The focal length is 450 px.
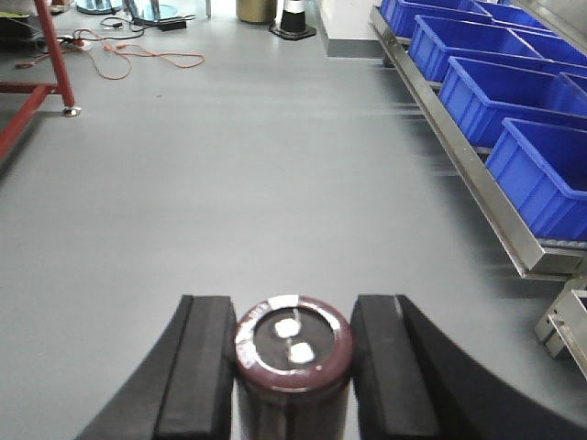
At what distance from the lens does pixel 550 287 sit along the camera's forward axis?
151.7cm

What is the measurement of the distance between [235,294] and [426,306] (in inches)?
23.48

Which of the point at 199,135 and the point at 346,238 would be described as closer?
the point at 346,238

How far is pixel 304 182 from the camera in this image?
1833mm

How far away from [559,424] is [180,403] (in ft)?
0.21

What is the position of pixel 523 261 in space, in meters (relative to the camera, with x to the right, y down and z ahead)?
(0.606, 0.152, 1.204)

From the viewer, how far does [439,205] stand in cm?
178.3

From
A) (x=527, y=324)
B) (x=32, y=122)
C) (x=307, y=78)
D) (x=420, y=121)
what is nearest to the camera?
(x=527, y=324)

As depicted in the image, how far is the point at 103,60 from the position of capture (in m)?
2.50

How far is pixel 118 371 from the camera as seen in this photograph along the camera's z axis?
3.940ft

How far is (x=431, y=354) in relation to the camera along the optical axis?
95mm

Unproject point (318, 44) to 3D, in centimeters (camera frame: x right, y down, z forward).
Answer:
(15.2, -100.2, 282.7)

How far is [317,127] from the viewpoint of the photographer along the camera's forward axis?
2.14 m

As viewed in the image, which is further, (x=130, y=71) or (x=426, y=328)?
(x=130, y=71)

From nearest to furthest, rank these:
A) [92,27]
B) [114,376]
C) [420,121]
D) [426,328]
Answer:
[426,328], [114,376], [420,121], [92,27]

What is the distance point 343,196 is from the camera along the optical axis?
178.4 cm

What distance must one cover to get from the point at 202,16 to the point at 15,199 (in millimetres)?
1899

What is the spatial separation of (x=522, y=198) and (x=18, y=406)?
1410mm

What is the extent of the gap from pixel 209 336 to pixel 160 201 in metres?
1.66

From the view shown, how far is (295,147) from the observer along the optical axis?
6.591 ft

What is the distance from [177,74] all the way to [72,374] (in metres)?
1.69

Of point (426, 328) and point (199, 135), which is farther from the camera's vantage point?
point (199, 135)

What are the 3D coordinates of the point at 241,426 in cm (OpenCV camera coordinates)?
(-1.4, 5.8, 11.9)
